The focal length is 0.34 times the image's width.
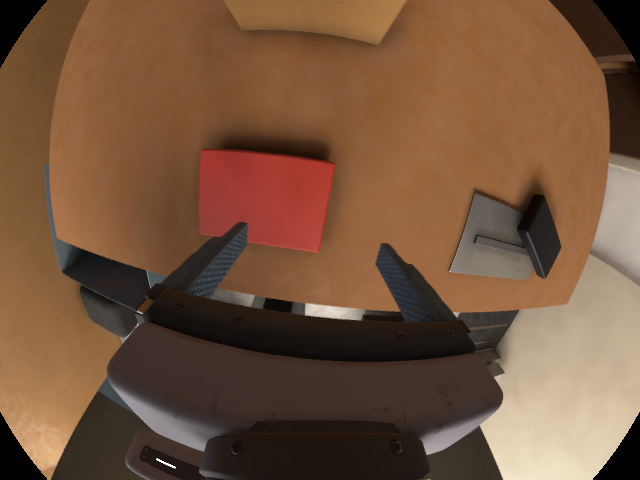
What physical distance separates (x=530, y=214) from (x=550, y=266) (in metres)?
0.15

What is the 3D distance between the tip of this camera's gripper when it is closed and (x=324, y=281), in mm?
113

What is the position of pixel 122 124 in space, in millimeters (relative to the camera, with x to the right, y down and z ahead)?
(-310, -182, 209)

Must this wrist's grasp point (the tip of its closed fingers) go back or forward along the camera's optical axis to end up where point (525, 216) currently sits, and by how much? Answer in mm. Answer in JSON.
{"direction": "forward", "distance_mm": 52}

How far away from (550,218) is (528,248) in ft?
0.26

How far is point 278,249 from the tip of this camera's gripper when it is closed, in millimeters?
94

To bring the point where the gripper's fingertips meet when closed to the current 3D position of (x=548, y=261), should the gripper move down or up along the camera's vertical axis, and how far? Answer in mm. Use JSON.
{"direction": "down", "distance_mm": 39}

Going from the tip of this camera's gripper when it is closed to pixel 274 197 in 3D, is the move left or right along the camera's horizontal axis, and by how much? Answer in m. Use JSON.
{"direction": "left", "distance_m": 0.045}

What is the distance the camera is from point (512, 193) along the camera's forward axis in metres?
0.26

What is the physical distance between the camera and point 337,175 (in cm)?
25.6

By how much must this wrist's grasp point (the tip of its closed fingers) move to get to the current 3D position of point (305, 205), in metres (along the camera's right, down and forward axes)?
(-0.010, -0.043, 0.037)

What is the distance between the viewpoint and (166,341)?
0.160 ft

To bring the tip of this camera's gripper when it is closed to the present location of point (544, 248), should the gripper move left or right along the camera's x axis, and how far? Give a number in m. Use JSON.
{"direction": "right", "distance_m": 0.426}

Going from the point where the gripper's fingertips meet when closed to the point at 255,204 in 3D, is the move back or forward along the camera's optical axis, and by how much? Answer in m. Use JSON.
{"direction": "forward", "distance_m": 0.035}

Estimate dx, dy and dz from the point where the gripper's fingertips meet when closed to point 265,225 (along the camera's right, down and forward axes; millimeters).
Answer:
(-58, -21, 45)

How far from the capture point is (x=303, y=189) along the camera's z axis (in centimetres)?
23.8

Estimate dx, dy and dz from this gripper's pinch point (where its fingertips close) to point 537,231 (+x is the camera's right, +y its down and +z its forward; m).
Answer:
(0.384, -0.019, 0.037)

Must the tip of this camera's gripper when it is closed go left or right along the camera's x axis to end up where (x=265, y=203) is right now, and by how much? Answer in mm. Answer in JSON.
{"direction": "left", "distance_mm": 56}

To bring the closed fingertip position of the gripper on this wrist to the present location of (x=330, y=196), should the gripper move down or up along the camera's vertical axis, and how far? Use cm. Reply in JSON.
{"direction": "up", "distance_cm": 5.7}

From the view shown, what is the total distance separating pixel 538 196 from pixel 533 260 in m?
0.12
